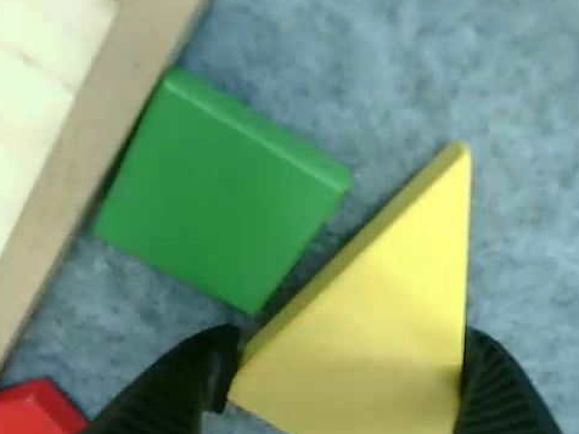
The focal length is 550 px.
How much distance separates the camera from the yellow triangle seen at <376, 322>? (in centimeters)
The camera is 9.9 centimeters from the yellow triangle seen at <376, 322>.
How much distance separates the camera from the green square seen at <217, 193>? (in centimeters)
The camera is 9.3 centimeters from the green square seen at <217, 193>.
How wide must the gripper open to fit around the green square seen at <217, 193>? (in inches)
Just about 1.3 inches.
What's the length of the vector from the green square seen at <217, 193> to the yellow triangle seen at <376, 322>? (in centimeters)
3.7 centimeters
